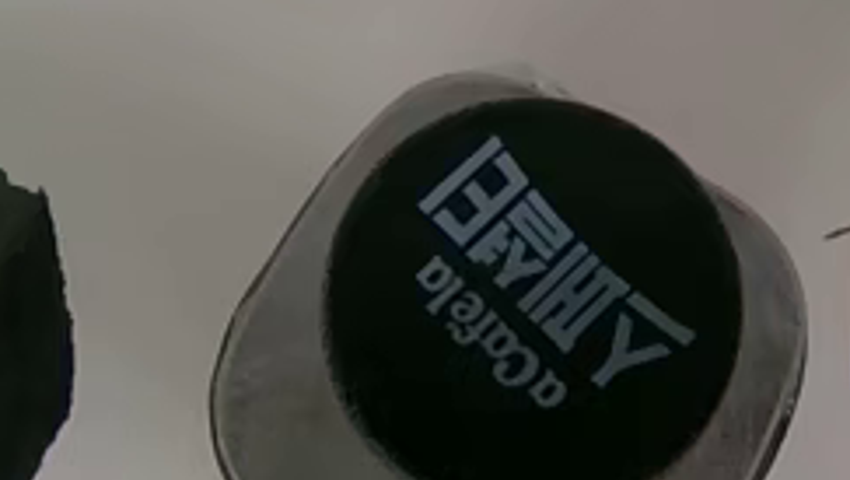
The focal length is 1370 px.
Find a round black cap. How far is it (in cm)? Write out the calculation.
Position in the image: (536, 292)
Edge pixels: (327, 306), (739, 306)
Apparent size = 739 - 327 = 412 px
Physical size ≈ 3.8 cm
Distance from the camera = focal length · physical size / apparent size = 1370 · 3.8 / 412 = 12.6 cm
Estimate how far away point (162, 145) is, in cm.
29.4
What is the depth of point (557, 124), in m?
0.131
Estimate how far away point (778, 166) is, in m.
0.302
